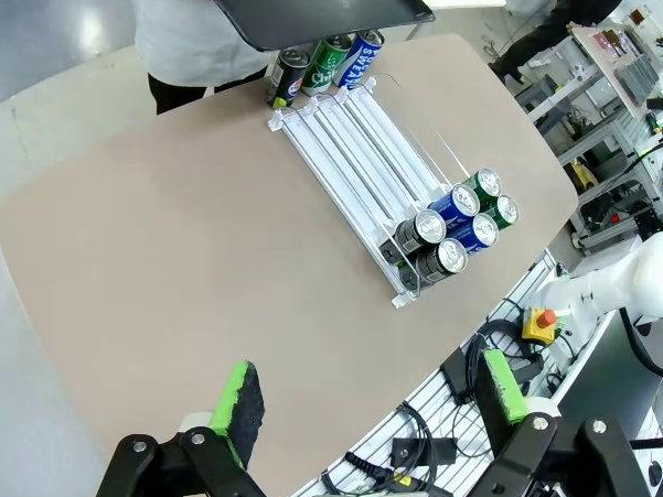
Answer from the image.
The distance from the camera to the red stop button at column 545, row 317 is 82.8cm.
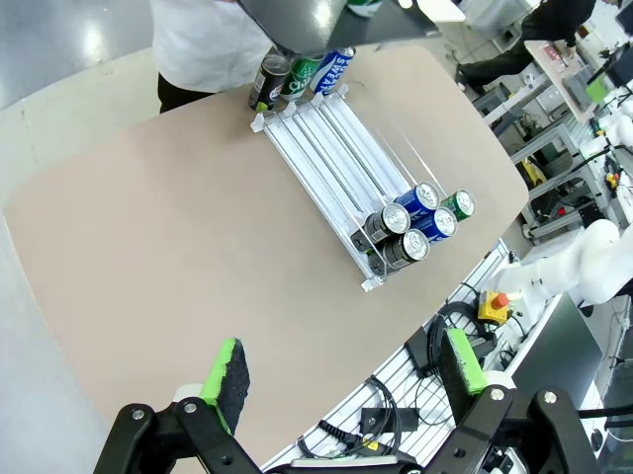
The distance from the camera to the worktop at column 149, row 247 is 51.6cm.
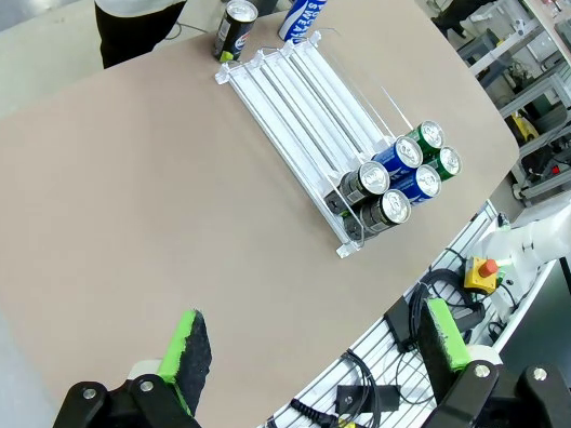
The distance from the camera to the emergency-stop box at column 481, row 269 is 86.1cm.
